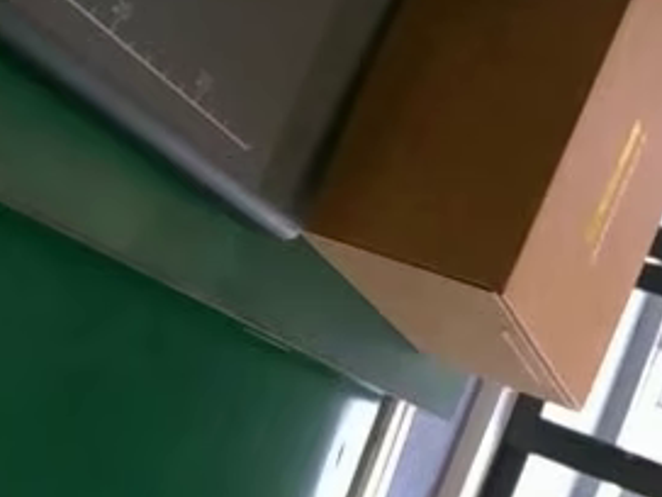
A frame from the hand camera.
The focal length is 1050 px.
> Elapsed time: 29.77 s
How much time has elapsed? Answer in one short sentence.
The elapsed time is 29.77 s.
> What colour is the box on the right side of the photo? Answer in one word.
Brown
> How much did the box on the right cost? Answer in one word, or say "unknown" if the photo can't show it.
Unknown
> Let me know the depth of the brown cardboard box @ (507, 162). Round it. Reply in plain English.
The distance between the lens and the brown cardboard box @ (507, 162) is 46 cm.
> What's the depth to point (602, 54)? Round it. Reply in plain English.
In this image, the depth of point (602, 54) is roughly 46 cm.
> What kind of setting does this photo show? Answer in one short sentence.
It looks like an indoor space with a large green surface and bright light coming in at the lower right.
> Work out how far point (380, 127) is from point (417, 28). Round it. Reply in plain English.
From point (380, 127) to point (417, 28) it is 5 cm.
